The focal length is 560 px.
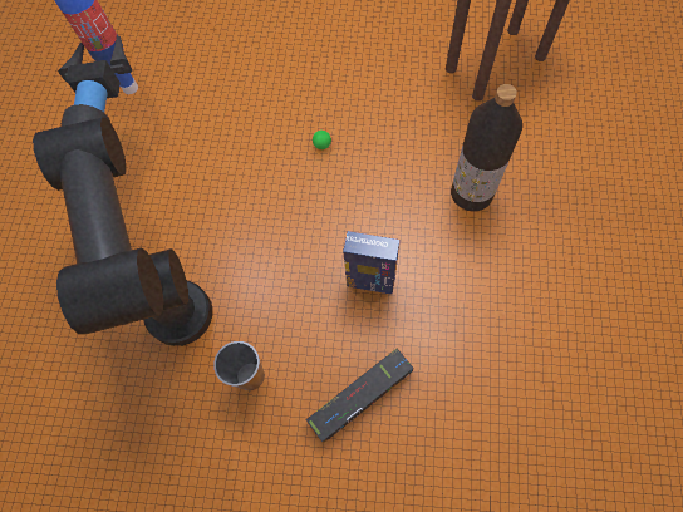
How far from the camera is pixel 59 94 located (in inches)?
50.62

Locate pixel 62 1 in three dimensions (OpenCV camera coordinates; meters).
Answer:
(-0.447, -0.407, 0.935)

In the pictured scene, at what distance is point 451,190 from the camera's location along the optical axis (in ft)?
3.74

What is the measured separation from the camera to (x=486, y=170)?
3.225ft

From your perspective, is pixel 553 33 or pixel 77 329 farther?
pixel 553 33

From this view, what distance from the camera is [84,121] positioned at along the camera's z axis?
891 millimetres

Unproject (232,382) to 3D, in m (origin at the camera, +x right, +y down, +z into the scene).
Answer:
(-0.186, 0.218, 0.969)

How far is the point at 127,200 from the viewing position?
1174 mm

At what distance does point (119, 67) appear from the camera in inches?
38.72

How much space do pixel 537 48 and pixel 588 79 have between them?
0.432ft

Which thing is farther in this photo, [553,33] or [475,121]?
[553,33]

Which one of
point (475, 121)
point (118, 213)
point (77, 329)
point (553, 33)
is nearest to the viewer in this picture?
point (77, 329)

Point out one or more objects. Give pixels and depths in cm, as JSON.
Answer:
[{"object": "cup", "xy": [239, 365], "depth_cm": 101.1}, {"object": "box", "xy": [359, 395], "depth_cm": 96.1}, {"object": "bottle", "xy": [87, 19], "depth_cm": 96.7}]

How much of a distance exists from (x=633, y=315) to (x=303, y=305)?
0.62m

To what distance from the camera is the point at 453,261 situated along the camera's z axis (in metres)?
1.09

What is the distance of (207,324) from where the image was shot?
1047 millimetres

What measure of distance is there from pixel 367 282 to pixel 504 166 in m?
0.32

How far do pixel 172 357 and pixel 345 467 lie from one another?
374 mm
